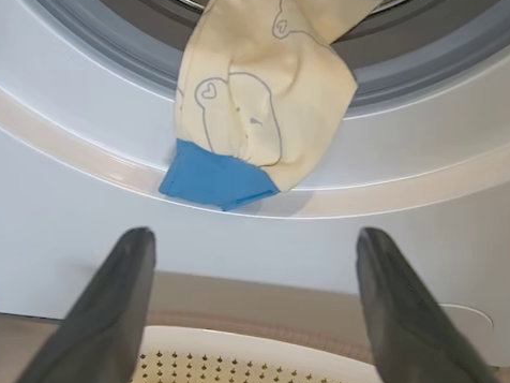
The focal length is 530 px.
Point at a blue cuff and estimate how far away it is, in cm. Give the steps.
Location: (212, 179)
Endpoints: (170, 165), (261, 198)
Apparent size = sqrt((261 - 170)^2 + (198 - 165)^2) = 97 px
Physical size ≈ 6.1 cm
Distance from the camera = focal length * physical size / apparent size = 530 * 6.1 / 97 = 33.3 cm
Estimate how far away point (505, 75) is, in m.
0.291
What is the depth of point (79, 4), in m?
0.275
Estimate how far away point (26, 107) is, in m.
0.327
